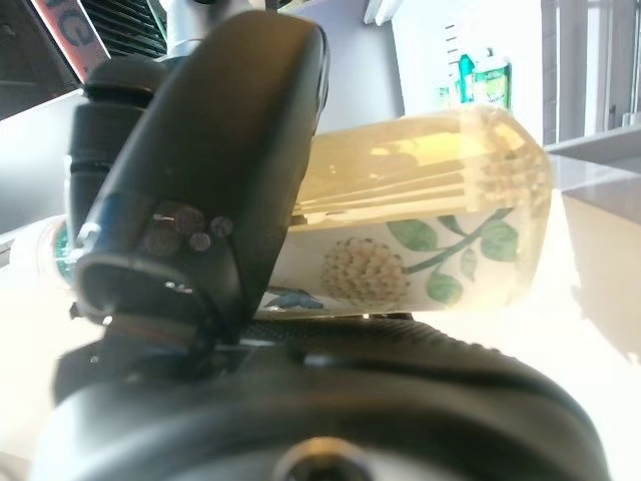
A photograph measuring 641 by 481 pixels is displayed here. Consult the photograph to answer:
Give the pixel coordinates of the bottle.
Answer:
(422, 242)

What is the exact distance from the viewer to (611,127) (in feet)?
1.178
